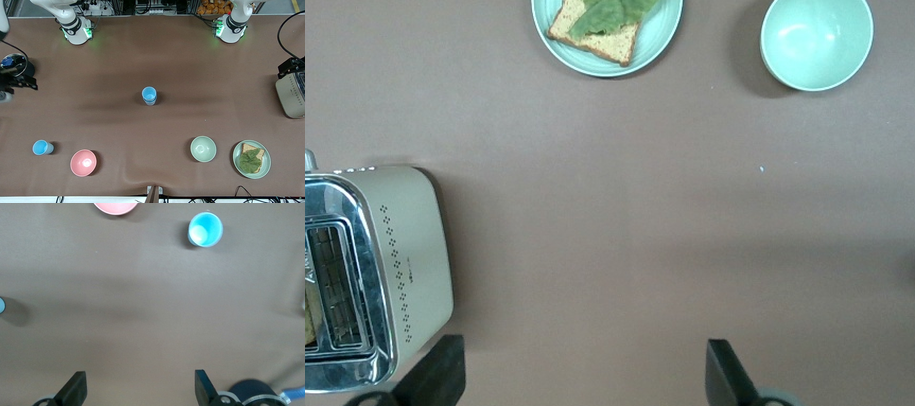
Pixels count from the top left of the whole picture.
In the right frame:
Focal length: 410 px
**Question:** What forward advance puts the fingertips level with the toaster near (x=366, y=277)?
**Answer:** 283 mm

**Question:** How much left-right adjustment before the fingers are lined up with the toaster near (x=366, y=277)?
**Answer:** 262 mm left

